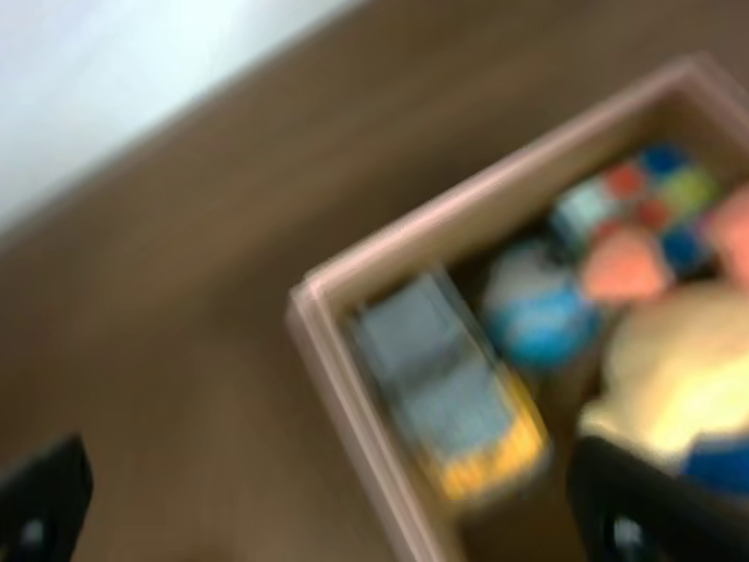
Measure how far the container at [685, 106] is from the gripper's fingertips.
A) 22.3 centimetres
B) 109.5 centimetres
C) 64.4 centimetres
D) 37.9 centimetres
A) 22.3 centimetres
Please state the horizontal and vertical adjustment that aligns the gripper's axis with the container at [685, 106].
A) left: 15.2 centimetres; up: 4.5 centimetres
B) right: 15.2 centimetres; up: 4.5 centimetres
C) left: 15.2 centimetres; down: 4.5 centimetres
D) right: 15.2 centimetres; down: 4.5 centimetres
B) right: 15.2 centimetres; up: 4.5 centimetres
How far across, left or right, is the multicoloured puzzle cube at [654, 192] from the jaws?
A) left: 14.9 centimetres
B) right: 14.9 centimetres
B) right: 14.9 centimetres
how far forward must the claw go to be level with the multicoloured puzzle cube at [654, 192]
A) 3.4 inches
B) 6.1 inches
B) 6.1 inches
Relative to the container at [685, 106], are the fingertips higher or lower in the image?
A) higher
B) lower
B) lower
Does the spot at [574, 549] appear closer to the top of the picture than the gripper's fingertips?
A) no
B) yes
A) no
